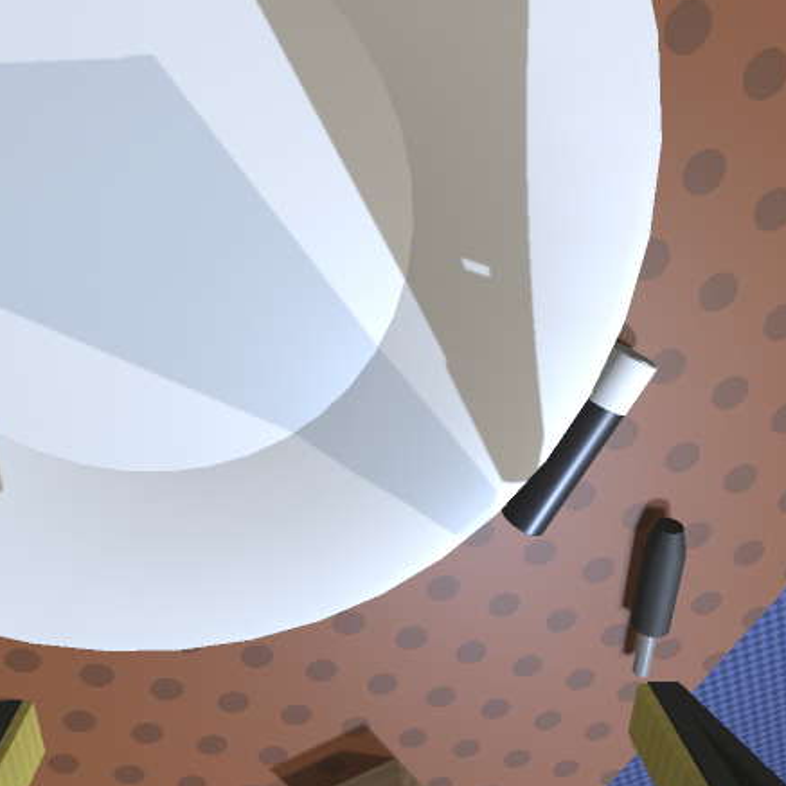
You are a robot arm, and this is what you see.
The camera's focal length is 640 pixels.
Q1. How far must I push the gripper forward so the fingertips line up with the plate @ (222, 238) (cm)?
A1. 3.8

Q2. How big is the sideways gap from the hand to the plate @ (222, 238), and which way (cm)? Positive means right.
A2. -1.9

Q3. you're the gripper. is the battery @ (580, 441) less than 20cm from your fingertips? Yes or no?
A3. yes

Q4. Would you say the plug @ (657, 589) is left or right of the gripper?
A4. right

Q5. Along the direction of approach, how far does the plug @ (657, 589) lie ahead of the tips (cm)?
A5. 4.8

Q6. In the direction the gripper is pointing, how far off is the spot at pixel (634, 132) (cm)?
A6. 3.0

